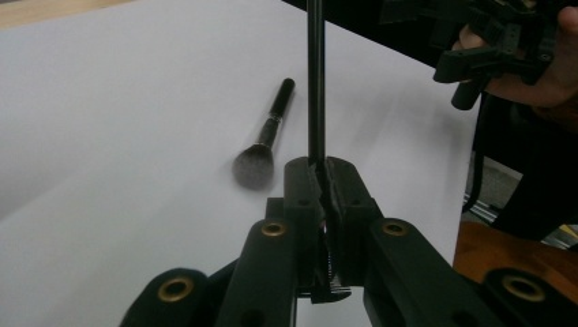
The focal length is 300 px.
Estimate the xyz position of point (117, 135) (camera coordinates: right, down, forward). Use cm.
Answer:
(-14.8, -2.4, 25.3)

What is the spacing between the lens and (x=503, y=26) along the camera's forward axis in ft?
0.748

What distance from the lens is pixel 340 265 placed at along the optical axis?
80mm

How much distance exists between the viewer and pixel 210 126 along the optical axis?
0.939ft

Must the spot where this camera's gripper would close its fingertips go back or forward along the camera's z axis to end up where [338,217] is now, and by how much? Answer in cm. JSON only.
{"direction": "back", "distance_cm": 3.4}

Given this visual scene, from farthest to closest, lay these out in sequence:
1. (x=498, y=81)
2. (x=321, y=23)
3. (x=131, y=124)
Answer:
(x=498, y=81)
(x=131, y=124)
(x=321, y=23)

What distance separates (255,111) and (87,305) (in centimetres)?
21.8

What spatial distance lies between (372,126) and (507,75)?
0.137 m

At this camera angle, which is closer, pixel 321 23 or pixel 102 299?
pixel 321 23

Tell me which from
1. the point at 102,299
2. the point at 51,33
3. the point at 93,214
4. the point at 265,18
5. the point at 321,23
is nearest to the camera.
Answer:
the point at 321,23

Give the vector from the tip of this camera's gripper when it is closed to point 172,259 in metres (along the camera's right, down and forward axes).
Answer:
(-0.087, 0.056, 0.081)

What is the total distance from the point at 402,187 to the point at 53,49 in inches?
15.24

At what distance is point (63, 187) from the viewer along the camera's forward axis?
21.0 centimetres

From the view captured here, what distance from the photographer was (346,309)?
19.8 centimetres

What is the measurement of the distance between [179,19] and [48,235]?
33.5cm

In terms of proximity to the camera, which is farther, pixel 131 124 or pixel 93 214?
pixel 131 124

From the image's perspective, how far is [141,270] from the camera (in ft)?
0.608

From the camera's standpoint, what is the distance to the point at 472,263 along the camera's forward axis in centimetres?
32.0

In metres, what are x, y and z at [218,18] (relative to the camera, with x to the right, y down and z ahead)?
(-0.106, -0.219, 0.443)

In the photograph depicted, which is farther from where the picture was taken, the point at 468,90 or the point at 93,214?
the point at 468,90

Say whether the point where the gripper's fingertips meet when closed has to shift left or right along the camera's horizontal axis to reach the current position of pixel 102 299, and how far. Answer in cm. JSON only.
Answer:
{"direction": "left", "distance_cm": 11.8}

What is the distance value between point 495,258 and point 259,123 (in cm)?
30.7

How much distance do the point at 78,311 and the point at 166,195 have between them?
8.8 cm

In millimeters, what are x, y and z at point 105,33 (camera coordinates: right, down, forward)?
(-220, -156, 351)

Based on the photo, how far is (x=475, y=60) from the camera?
20.6 cm

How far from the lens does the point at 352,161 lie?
0.299 meters

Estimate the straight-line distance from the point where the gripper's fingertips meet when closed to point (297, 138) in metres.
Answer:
0.192
